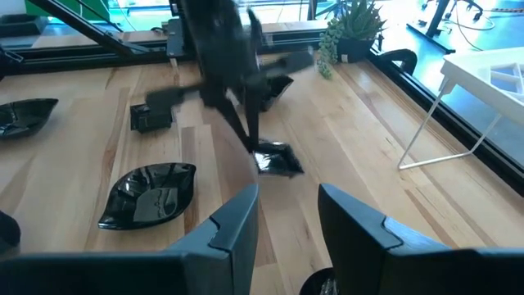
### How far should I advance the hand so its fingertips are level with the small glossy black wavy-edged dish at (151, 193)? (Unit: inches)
Around 6.7 in to go.

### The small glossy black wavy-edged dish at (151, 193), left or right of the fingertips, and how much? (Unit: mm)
For the small glossy black wavy-edged dish at (151, 193): 142 mm left.

